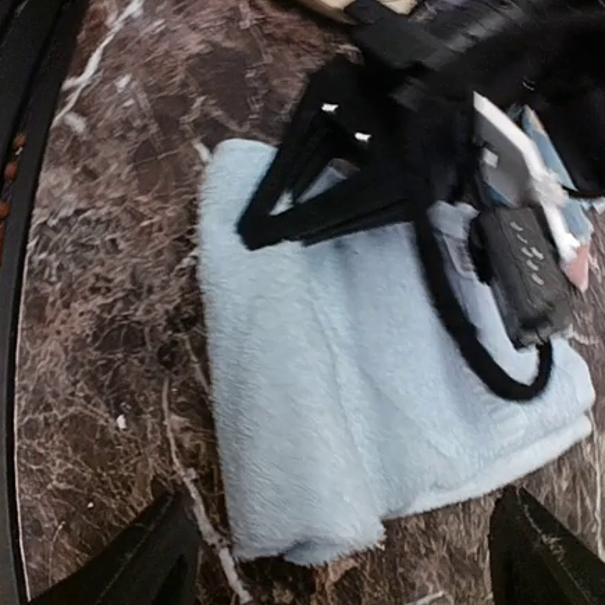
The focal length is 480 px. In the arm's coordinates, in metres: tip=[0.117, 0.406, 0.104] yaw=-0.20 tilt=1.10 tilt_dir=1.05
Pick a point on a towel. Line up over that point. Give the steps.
Towel: at (374, 448)
Where the gripper would land: (244, 520)
Offset right in the image ≈ 0.063 m
Offset up in the image ≈ 0.034 m
Image right, in the arm's axes = (cos(yaw), sin(yaw)) = (cos(-0.20), sin(-0.20)) = (0.980, -0.199)
Image up, in the arm's axes = (-sin(yaw), cos(yaw)) = (0.199, 0.980)
Move = offset right × image right + offset up × image up = 0.063 × (0.980, -0.199) + 0.034 × (0.199, 0.980) = (0.069, 0.021) m
Goal = tip + move = (0.117, 0.406) + (0.069, 0.021) = (0.186, 0.427) m
Length of the move = √(0.069² + 0.021²) = 0.072 m
Lined up before the move (within 0.02 m)? 0.072 ≥ 0.02, so no
